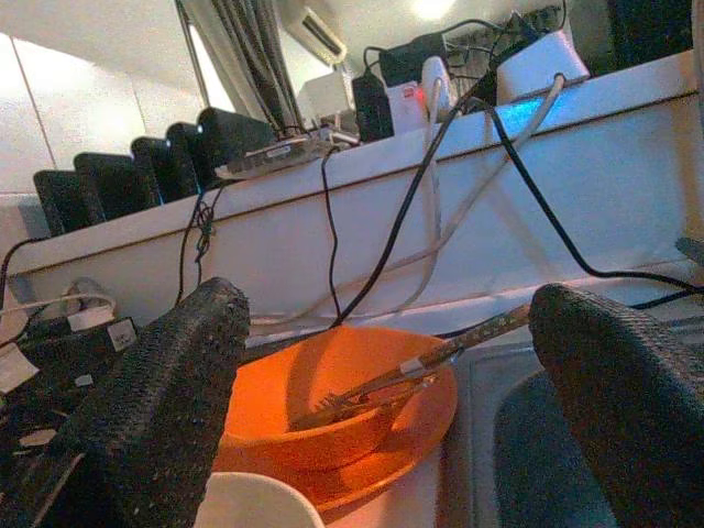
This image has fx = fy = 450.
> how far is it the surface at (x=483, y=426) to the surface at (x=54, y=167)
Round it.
84cm
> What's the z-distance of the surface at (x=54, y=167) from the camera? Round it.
79cm
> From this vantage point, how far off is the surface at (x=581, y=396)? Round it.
8cm
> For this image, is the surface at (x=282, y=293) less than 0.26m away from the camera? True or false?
false
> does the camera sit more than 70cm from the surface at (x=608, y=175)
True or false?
false
